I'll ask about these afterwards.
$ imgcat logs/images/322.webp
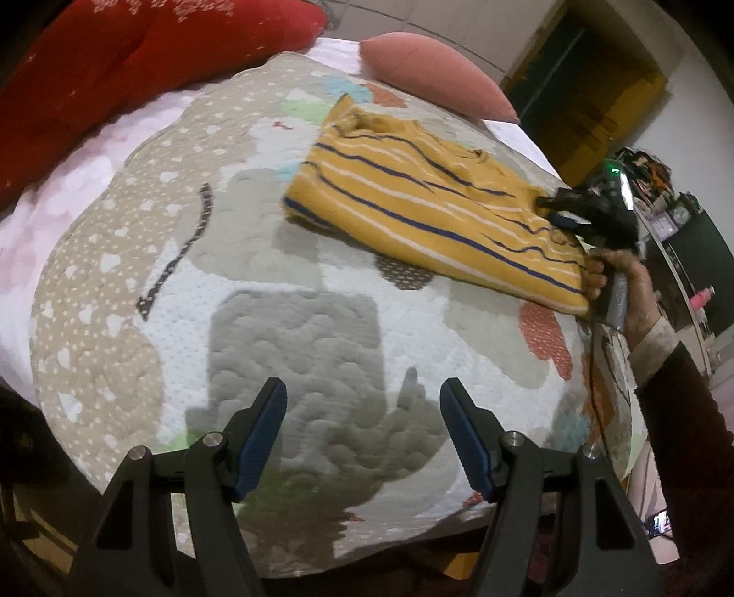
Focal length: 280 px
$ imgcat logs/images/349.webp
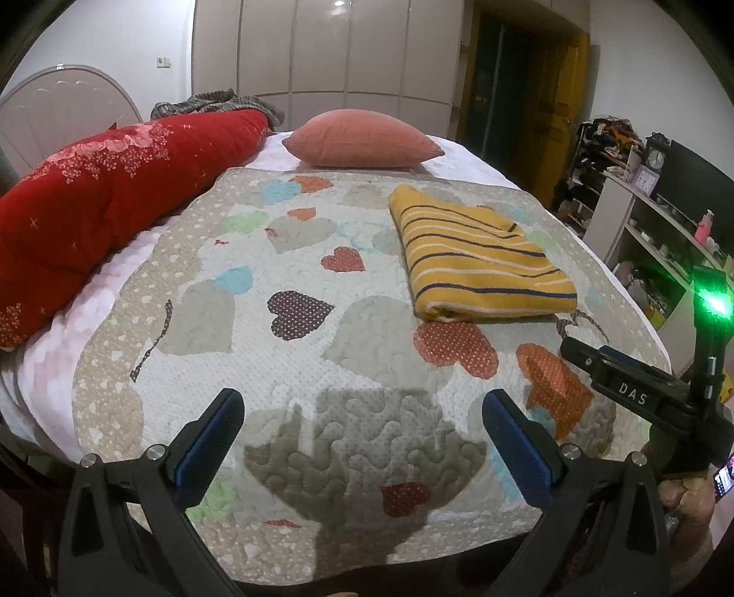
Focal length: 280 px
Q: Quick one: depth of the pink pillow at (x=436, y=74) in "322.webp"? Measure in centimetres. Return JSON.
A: {"estimate_cm": 44.9}
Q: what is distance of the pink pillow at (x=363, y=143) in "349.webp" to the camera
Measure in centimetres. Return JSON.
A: {"estimate_cm": 62.7}
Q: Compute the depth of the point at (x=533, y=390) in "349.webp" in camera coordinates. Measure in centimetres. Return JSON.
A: {"estimate_cm": 23.7}
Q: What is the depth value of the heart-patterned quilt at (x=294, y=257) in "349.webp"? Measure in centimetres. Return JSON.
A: {"estimate_cm": 37.1}
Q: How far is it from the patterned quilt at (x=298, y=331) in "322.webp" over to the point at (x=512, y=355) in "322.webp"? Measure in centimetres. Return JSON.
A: {"estimate_cm": 16.8}
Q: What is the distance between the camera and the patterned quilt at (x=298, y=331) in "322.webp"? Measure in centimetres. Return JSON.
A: {"estimate_cm": 15.2}
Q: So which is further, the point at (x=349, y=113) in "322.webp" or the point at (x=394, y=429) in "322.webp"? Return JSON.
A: {"estimate": "point at (x=349, y=113) in \"322.webp\""}
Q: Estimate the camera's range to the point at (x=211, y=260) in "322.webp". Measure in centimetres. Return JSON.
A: {"estimate_cm": 15.2}
